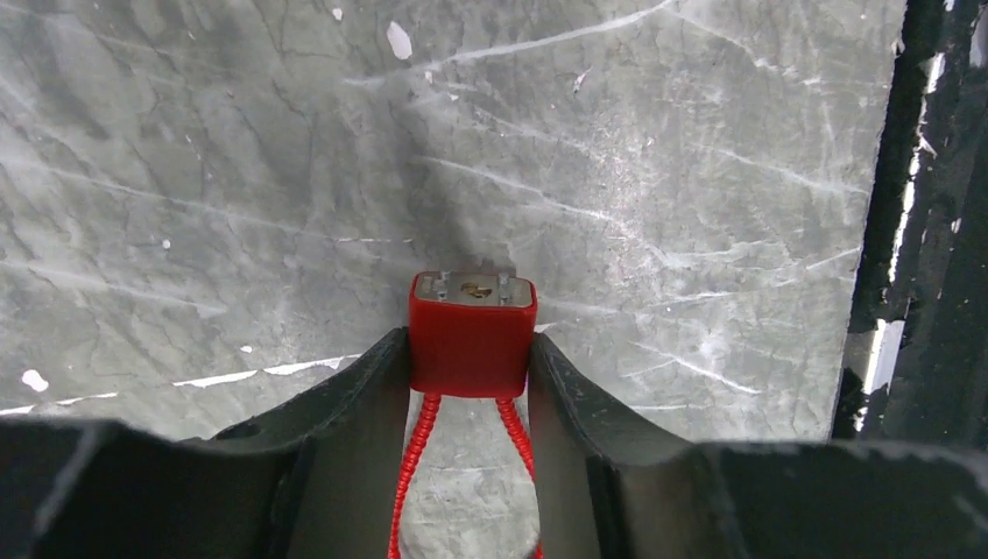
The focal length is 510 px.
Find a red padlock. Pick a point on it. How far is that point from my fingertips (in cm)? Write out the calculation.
Where the fingertips would meet: pixel (472, 342), depth ≈ 14.9 cm
Red padlock: pixel (471, 309), depth ≈ 13.0 cm
Ahead = object depth - fingertip depth = 13.0 - 14.9 = -1.9 cm
Right of the fingertips ≈ 0.1 cm
Down from the fingertips ≈ -1.1 cm
Total distance = sqrt(ahead^2 + right^2 + down^2) = sqrt((-1.9)^2 + 0.1^2 + (-1.1)^2) = 2.2 cm
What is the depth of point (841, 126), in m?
0.143
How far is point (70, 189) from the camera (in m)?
0.127
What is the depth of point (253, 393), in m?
0.155
